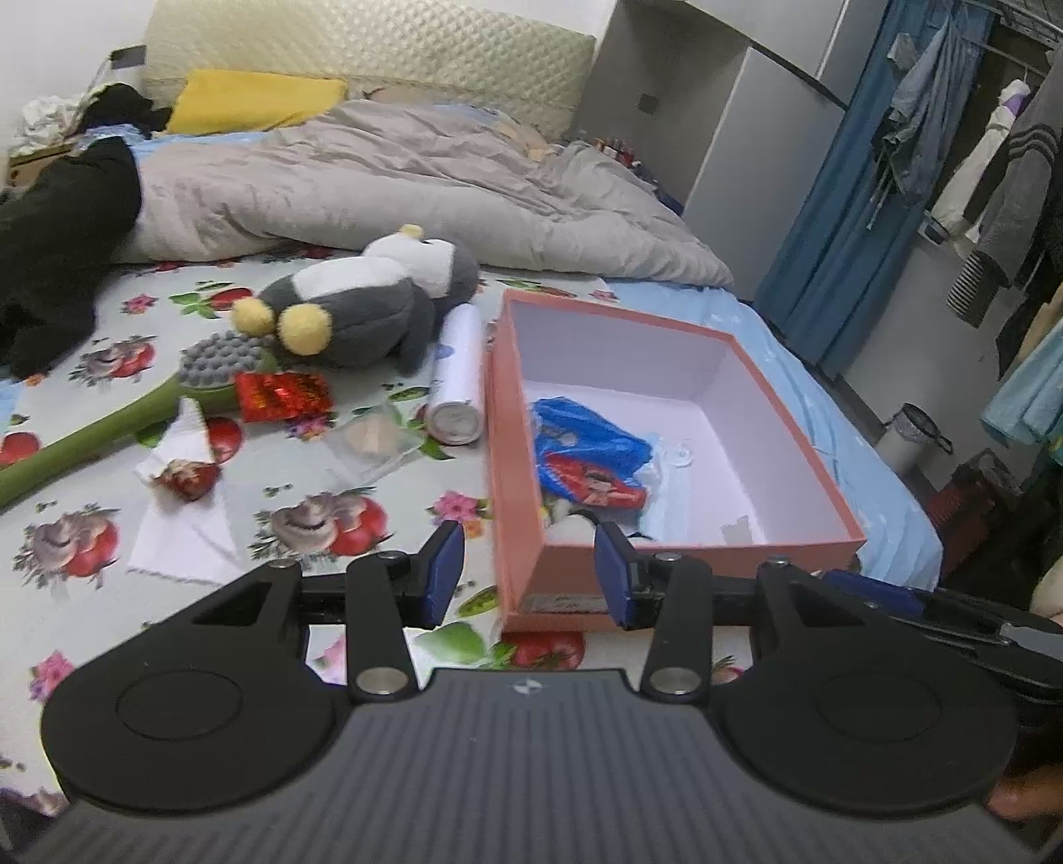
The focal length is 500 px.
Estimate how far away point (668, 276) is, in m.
0.972
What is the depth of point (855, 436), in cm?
77.4
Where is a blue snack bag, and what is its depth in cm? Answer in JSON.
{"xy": [588, 460], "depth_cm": 48.6}
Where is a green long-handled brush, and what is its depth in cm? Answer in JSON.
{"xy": [208, 370], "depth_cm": 42.1}
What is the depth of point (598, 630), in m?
0.381
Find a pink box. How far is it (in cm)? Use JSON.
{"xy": [662, 376], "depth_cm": 64.1}
